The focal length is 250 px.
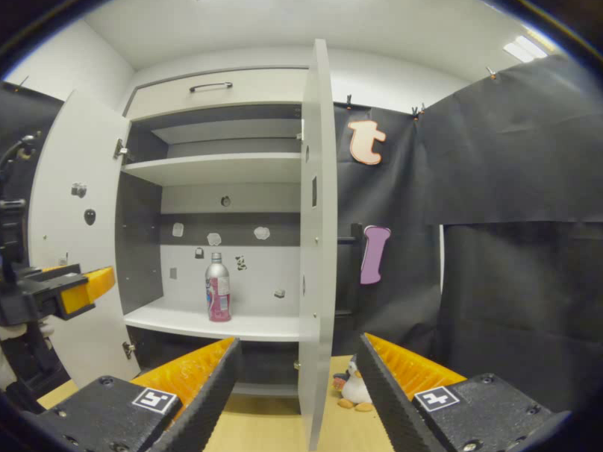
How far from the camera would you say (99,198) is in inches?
15.24

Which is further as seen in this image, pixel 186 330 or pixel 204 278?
pixel 204 278

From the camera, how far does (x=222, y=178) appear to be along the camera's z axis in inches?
27.27

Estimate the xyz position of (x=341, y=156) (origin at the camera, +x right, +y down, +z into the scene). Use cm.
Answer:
(18.5, -36.9, 105.8)

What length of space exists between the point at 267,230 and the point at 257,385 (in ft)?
1.76

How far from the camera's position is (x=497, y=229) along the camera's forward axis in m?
0.66

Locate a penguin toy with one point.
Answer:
(352, 391)

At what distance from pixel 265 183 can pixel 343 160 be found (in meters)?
0.47

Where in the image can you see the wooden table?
(271,450)

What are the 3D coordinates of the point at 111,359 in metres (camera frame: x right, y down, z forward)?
(-0.447, 0.341, 0.336)

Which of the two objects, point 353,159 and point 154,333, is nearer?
point 154,333

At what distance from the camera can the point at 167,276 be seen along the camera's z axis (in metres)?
0.70

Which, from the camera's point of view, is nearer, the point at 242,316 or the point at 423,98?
the point at 242,316

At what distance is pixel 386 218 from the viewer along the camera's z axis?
3.397ft

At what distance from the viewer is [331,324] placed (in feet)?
0.79

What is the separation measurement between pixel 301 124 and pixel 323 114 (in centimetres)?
45.7

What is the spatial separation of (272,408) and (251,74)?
43.44 inches

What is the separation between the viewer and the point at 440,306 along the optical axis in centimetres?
95.6

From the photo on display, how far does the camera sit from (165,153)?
2.321ft
